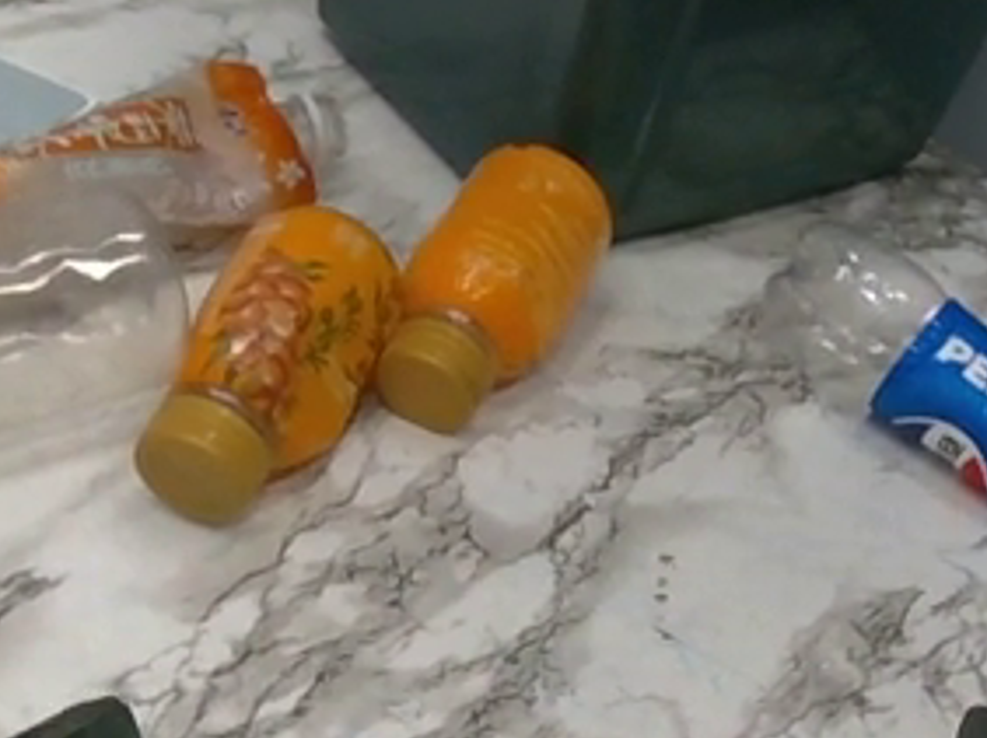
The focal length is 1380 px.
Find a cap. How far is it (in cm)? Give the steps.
Location: (201, 452)
Edge pixels: (153, 422), (258, 492)
Apparent span = sqrt((258 - 153)^2 + (492 - 422)^2) = 126 px
True span: about 3.9 cm
Depth = focal length * true span / apparent span = 1380 * 3.9 / 126 = 42.7 cm
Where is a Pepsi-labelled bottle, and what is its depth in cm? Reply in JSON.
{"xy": [887, 348], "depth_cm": 57.2}
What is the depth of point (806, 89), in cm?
60.9
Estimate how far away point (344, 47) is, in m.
0.67
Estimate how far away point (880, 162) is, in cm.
70.9
